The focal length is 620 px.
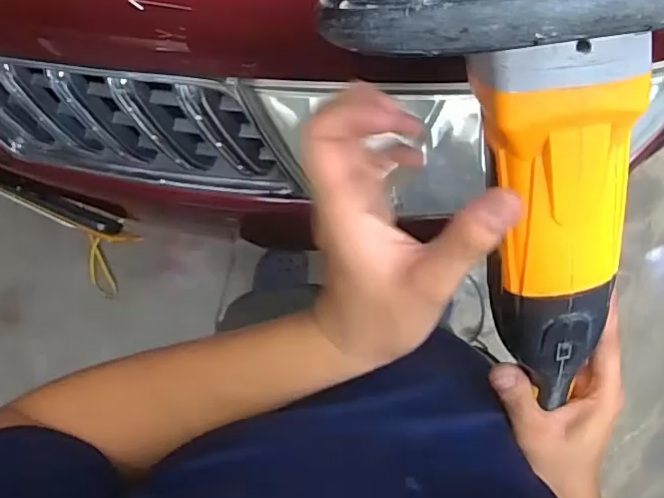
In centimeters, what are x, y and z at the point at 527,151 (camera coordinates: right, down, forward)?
(9.5, -4.5, 28.7)

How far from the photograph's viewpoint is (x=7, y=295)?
1498 mm

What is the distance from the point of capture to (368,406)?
346 mm

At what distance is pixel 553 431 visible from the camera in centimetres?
38.8

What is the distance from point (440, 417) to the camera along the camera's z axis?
14.46 inches

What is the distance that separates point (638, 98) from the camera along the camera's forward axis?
0.265 metres

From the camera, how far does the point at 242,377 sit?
34.1 centimetres

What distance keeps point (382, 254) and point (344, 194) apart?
3.6 cm

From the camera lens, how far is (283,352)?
1.121ft

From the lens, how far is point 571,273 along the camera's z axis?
324mm

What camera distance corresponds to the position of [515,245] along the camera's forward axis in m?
0.325

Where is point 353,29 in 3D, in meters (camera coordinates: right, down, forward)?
(0.008, -0.080, 0.218)

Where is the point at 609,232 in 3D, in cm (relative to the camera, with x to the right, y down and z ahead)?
(15.2, -0.5, 31.5)
